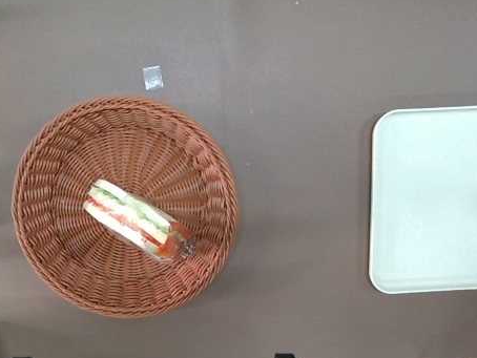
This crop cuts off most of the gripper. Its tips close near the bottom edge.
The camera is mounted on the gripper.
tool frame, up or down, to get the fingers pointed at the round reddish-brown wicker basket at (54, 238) Shift down.
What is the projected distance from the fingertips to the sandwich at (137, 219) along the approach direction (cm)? About 32.8 centimeters.
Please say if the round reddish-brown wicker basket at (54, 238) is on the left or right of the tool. The round reddish-brown wicker basket at (54, 238)? left.
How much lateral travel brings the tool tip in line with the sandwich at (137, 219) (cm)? Estimate: 3.9 centimeters to the left.
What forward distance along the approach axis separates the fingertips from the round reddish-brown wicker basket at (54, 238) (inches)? The round reddish-brown wicker basket at (54, 238): 16.2 inches.
